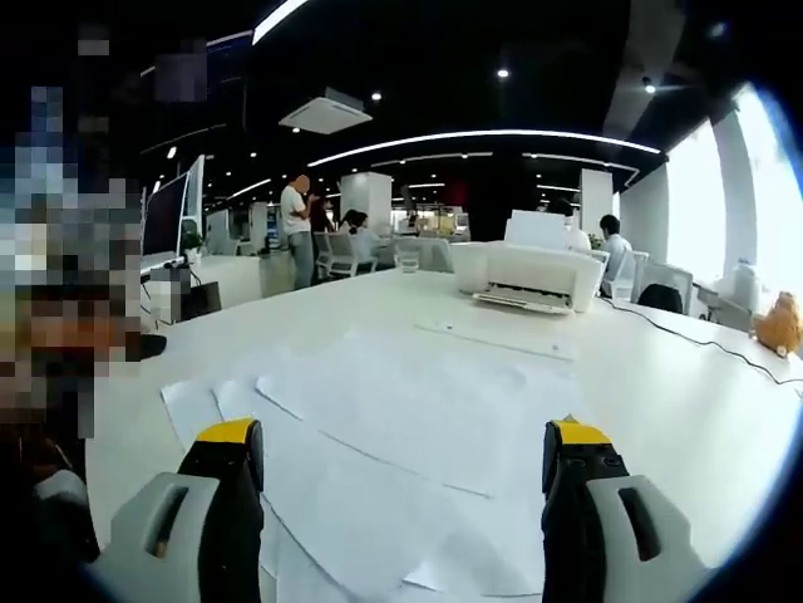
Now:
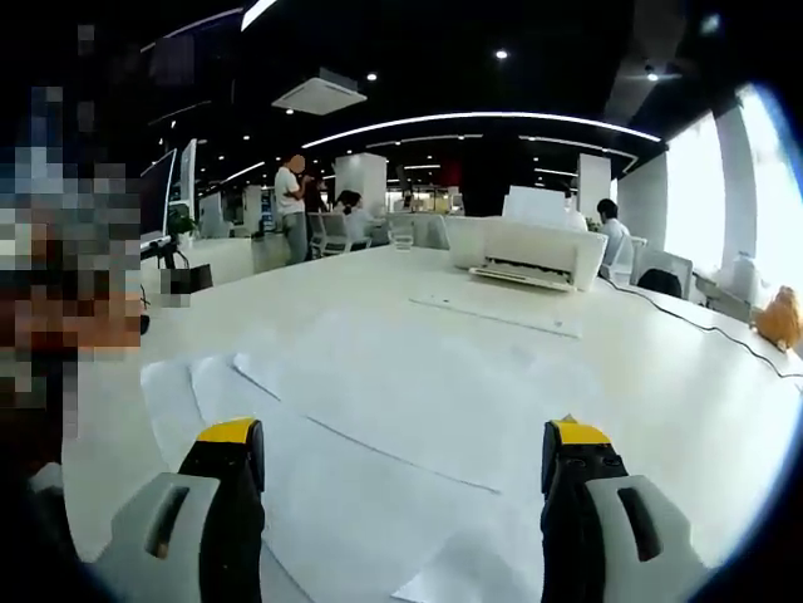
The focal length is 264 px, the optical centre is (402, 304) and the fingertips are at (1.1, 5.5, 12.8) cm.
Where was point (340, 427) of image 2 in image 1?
[350, 441]
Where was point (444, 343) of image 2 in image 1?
[447, 366]
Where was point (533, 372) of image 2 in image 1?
[532, 393]
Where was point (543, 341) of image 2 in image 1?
[541, 364]
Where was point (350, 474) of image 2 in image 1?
[361, 481]
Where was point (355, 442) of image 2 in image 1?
[365, 455]
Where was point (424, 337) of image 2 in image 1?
[430, 363]
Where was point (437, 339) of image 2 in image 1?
[440, 363]
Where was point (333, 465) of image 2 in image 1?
[346, 474]
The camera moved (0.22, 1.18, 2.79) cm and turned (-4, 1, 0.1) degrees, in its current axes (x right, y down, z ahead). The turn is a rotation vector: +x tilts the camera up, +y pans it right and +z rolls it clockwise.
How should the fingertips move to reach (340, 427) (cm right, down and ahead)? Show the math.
Same point in image 1: (350, 441)
Lens distortion: too large to triangulate
Depth by eye ≈ 17.9 cm
Right of the camera ≈ -4.7 cm
Down from the camera ≈ 9.3 cm
Offset = (right, down, depth) - fingertips = (-4.7, 9.3, 17.9) - (1.1, 5.5, 12.8) = (-5.8, 3.8, 5.1) cm
Between the fingers? no
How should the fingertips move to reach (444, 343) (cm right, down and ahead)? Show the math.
Same point in image 1: (447, 366)
Lens distortion: small
Corrected for the turn = (447, 366) rotated by (4, -1, -0.1) degrees = (442, 347)
Disparity in y = 347 - 343 = 4 px, too small to triangulate
Depth by eye ≈ 31.2 cm
Right of the camera ≈ 5.1 cm
Down from the camera ≈ 4.7 cm
Offset = (right, down, depth) - fingertips = (5.1, 4.7, 31.2) - (1.1, 5.5, 12.8) = (4.0, -0.8, 18.4) cm
Between the fingers? no
